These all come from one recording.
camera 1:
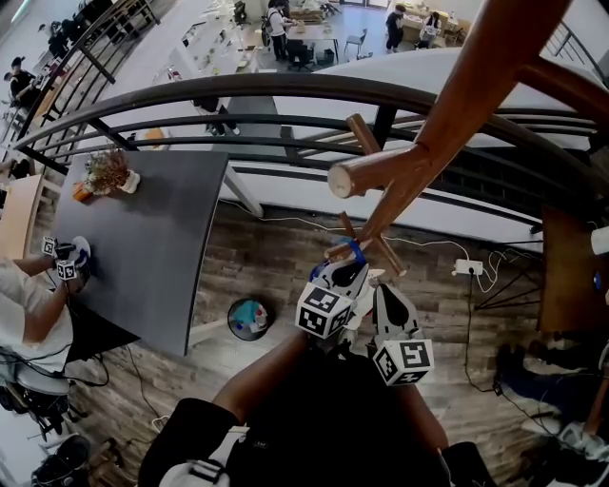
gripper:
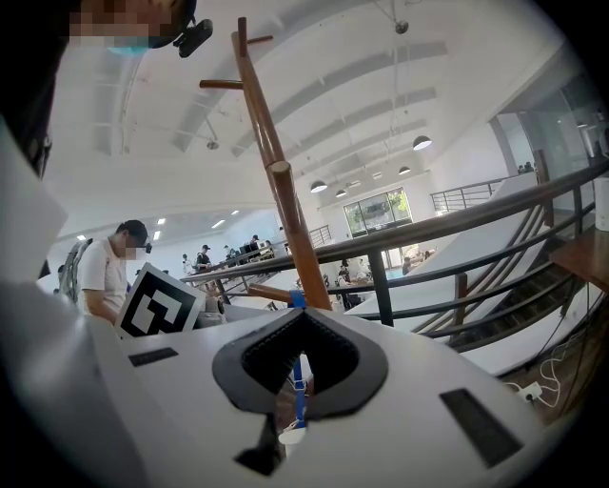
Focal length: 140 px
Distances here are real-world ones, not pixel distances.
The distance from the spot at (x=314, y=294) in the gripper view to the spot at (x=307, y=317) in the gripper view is 0.1 metres.
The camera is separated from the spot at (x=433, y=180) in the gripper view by 4.4 metres.
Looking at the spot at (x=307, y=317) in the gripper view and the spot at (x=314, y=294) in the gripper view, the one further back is the spot at (x=314, y=294) in the gripper view.
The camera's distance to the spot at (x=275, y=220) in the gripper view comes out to 5.1 metres.
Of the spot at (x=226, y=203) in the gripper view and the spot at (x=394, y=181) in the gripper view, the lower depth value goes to the spot at (x=226, y=203) in the gripper view.
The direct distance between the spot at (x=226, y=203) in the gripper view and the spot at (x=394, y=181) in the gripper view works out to 6.2 metres.
